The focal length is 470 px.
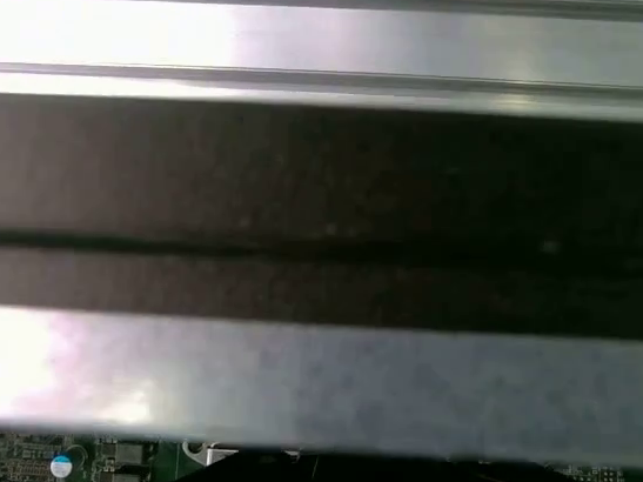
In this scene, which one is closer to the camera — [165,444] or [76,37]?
[165,444]

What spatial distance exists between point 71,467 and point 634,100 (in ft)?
0.876

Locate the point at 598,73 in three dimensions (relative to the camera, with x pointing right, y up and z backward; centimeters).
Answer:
(12.2, 7.4, -19.8)

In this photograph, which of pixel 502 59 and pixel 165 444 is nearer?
pixel 165 444

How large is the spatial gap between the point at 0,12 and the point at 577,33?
0.855 feet

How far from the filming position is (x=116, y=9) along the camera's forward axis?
0.210 metres

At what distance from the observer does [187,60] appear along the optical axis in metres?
0.207

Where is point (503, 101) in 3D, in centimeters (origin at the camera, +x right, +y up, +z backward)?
(8.0, 6.1, -20.1)

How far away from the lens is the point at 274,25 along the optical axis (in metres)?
0.206

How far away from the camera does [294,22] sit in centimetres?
20.5

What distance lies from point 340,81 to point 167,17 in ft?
0.274

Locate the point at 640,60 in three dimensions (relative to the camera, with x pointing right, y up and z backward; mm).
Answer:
(140, 80, -198)

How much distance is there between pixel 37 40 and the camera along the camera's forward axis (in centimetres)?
21.1

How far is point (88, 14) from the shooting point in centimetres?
21.0

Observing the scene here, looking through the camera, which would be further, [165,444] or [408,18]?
[408,18]

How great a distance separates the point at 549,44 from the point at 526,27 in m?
0.013

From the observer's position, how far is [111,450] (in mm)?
171

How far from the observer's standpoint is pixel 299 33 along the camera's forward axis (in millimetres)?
205

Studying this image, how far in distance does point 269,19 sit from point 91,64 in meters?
0.083

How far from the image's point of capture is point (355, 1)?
205 millimetres

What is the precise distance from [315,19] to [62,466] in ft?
0.660
